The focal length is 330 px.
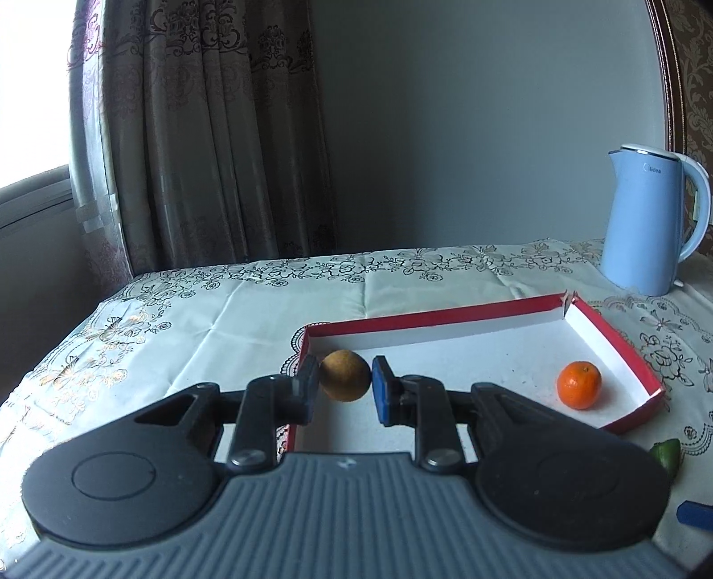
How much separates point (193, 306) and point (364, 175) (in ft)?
2.972

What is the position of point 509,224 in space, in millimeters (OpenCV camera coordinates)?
(549, -195, 1014)

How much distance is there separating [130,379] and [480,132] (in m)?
1.106

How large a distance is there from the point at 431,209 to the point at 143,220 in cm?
91.4

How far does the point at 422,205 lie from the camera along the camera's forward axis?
114.5 centimetres

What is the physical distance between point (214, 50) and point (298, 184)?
0.577 m

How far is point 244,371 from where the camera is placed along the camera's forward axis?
0.329 metres

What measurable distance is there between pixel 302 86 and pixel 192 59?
534 mm

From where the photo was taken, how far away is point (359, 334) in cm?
34.6

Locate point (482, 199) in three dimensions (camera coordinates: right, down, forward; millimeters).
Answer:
(458, -277, 1030)

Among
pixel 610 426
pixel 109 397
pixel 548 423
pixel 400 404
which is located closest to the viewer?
pixel 548 423

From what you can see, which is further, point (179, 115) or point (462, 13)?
point (462, 13)

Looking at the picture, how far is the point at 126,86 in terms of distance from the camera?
1.656 feet

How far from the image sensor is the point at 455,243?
1.145 meters

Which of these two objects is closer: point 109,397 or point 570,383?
point 570,383

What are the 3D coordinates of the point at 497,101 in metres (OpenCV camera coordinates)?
(0.480, -0.576, 0.869)

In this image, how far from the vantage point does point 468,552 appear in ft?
0.116

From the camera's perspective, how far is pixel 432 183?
43.20 inches

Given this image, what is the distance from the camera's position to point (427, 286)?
473mm

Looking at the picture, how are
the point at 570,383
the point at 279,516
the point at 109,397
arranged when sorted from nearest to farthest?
the point at 279,516, the point at 570,383, the point at 109,397

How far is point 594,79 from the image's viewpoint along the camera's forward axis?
661 mm

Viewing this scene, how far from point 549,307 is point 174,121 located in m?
0.828

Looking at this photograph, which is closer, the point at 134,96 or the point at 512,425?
the point at 512,425
